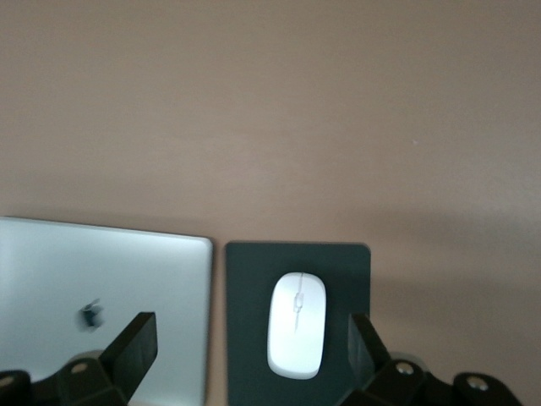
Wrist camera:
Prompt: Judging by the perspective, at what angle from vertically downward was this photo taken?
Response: 10 degrees

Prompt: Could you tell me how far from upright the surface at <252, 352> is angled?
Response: 89 degrees

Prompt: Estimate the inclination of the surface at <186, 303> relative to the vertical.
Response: 88 degrees

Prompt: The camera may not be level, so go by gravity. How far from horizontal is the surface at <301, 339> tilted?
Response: 5 degrees

